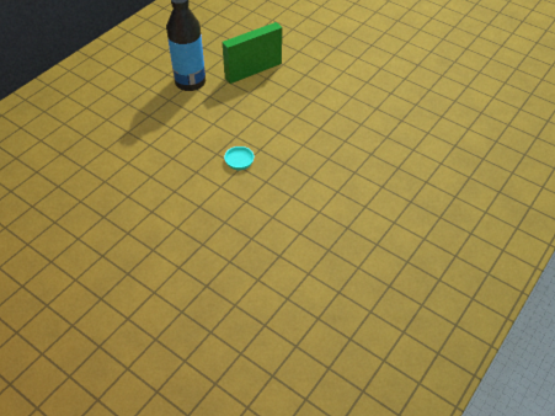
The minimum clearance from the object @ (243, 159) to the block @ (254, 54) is 17.9 centimetres.
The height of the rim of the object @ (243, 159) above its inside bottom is 0.7 centimetres.
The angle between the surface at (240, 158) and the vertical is 89°.
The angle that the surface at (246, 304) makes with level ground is 0°.
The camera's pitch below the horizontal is 51°.
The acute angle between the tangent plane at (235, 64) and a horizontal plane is 89°.
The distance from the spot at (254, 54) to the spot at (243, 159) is 23.6 centimetres.
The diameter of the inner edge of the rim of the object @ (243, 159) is 4.8 centimetres.
